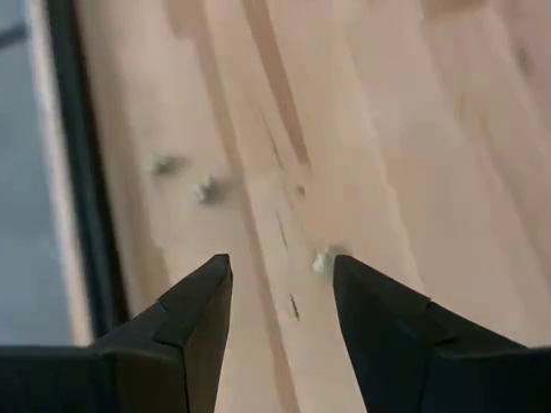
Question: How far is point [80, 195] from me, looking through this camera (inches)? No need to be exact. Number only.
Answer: 10

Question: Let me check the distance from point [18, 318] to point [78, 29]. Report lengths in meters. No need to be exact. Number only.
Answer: 1.21

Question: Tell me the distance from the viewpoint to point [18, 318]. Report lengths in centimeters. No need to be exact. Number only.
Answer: 115

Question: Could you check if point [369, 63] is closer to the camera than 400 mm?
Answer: Yes

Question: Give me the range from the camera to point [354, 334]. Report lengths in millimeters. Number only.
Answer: 92

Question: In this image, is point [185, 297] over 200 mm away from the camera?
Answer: No

